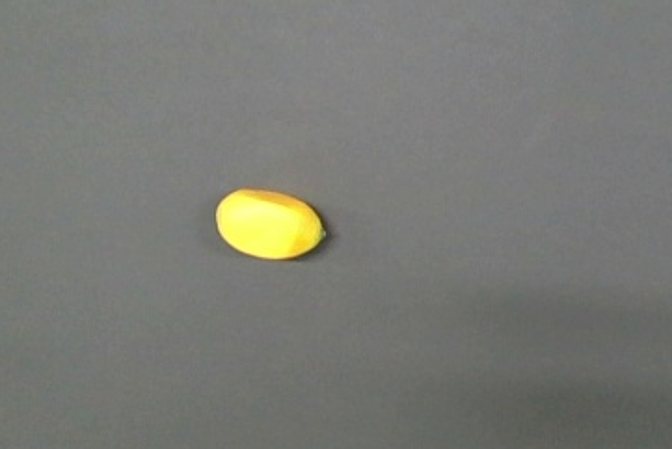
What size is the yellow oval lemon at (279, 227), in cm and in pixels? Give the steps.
True size: about 8.8 cm
Edge pixels: (215, 213), (324, 237)
Apparent size = sqrt((324 - 215)^2 + (237 - 213)^2) = 112 px
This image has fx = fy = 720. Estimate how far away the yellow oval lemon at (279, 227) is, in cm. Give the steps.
Depth = focal length * true size / apparent size = 720 * 8.8 / 112 = 56.6 cm
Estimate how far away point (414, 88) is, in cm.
55.9
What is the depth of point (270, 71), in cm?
55.5
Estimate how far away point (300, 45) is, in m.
0.549
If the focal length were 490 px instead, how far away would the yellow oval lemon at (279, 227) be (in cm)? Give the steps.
Depth = focal length * true size / apparent size = 490 * 8.8 / 112 = 38.5 cm
